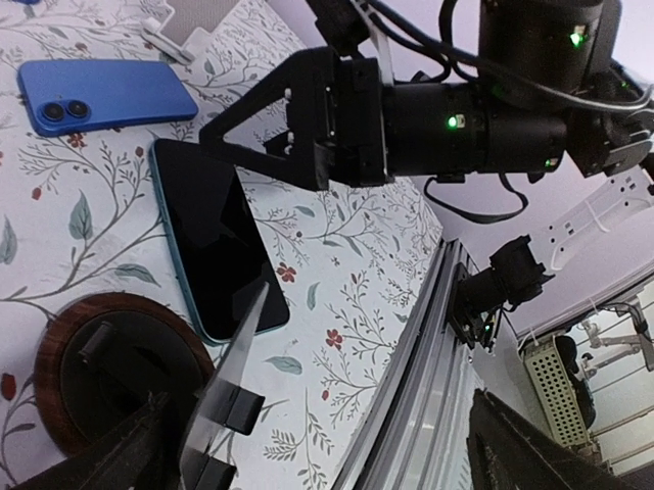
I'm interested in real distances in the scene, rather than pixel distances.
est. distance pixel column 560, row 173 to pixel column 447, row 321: 42.5 centimetres.
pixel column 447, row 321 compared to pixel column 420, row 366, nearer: Pixel column 420, row 366.
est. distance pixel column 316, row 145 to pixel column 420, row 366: 27.1 centimetres.
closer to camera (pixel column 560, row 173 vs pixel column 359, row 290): Pixel column 359, row 290.
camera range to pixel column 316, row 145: 14.8 centimetres.
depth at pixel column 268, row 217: 28.0 centimetres.
